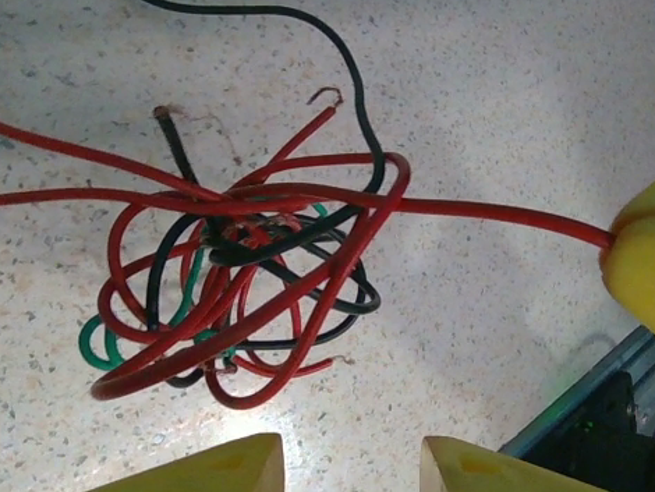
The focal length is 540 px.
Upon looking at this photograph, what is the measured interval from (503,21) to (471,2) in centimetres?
3.5

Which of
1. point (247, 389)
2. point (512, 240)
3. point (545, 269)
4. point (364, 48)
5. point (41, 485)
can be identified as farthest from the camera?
point (545, 269)

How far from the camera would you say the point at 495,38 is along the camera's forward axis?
0.360m

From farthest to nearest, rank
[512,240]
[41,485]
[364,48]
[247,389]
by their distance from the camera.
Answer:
[512,240] → [364,48] → [247,389] → [41,485]

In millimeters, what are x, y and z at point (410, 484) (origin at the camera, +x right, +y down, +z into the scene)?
(50, 142, 316)

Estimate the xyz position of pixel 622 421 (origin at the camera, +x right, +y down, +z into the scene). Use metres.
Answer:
(0.267, 0.159, 0.473)

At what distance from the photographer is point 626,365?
1.613 feet

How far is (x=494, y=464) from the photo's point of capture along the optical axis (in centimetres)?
7.6

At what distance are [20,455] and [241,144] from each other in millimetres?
150

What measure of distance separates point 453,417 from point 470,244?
111 millimetres

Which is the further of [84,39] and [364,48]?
[364,48]

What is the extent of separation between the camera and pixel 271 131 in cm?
25.6

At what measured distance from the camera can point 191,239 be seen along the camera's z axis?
21.8cm

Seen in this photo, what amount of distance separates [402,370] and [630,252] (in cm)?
22.8

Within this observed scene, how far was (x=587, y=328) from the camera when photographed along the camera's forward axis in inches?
17.46

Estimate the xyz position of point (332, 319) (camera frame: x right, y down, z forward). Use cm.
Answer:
(0.3, 3.8, 27.8)

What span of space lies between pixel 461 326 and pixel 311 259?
0.127 m

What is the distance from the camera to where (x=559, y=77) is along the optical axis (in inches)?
16.12

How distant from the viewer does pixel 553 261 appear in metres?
0.409

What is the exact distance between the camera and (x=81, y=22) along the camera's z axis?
0.674ft

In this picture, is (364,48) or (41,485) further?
(364,48)

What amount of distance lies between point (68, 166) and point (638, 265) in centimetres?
18.9

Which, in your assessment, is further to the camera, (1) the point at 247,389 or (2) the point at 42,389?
(1) the point at 247,389
